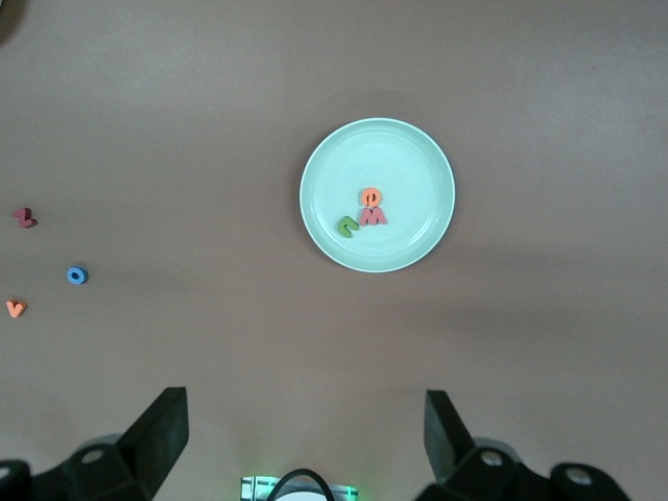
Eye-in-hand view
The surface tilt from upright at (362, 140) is 77°.
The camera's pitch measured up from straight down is 15°.
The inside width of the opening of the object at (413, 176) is 189 millimeters.
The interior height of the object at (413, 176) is 21 millimeters.
